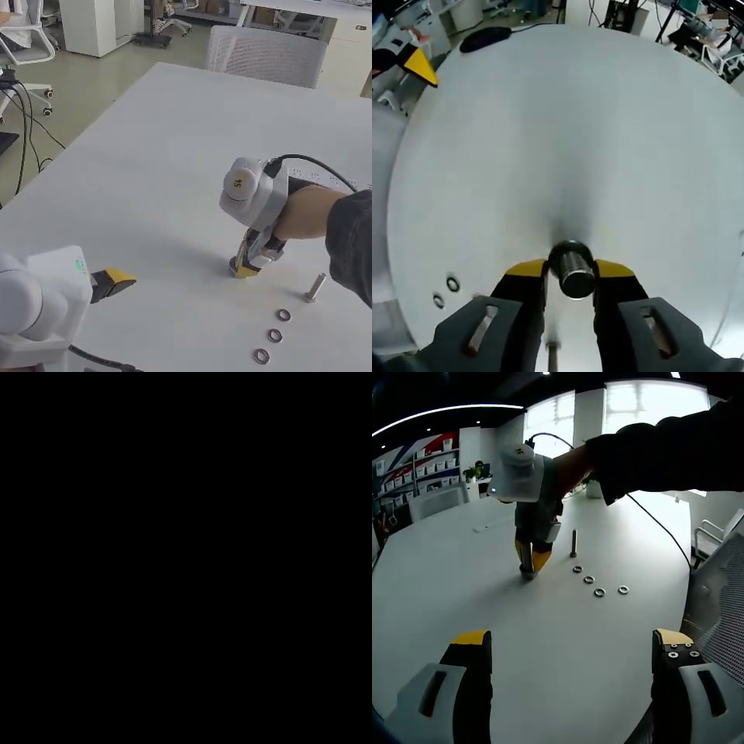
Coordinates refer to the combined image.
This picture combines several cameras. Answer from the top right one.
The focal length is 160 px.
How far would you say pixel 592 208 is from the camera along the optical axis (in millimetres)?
149

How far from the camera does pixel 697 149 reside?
0.542ft

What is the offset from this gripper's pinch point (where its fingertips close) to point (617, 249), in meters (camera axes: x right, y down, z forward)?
(0.047, -0.005, 0.016)

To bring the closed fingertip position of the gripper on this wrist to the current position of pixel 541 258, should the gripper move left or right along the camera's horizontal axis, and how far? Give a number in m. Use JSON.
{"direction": "left", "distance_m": 0.023}

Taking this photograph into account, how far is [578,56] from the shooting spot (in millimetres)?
201

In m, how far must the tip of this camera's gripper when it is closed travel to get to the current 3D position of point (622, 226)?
0.06

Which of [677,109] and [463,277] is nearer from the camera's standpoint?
[463,277]

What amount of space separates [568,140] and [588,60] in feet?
0.52

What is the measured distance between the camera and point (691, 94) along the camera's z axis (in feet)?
0.63

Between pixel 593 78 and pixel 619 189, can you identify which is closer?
pixel 619 189

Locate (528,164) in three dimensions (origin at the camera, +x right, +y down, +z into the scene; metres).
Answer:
(-0.029, -0.021, 0.159)

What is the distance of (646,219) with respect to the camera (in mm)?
146

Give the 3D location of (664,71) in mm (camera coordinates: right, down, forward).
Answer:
(194, -216, 202)

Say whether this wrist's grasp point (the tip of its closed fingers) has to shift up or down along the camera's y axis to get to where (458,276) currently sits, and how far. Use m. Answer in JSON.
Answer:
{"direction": "down", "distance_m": 0.031}

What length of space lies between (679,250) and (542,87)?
257 mm

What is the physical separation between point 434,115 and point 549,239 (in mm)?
243

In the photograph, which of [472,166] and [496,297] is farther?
[472,166]

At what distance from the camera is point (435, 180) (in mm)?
157

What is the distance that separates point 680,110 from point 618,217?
199mm

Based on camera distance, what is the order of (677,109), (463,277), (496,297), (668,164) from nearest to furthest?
1. (496,297)
2. (463,277)
3. (668,164)
4. (677,109)

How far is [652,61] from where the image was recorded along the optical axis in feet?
0.69

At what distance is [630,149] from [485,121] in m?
0.17

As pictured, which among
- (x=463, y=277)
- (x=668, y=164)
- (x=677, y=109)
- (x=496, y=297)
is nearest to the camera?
(x=496, y=297)

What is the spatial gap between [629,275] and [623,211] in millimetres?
80

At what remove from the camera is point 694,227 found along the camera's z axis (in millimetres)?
142

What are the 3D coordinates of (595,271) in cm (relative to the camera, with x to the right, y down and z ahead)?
(2.2, 5.2, 8.9)

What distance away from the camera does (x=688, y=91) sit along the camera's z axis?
193 millimetres
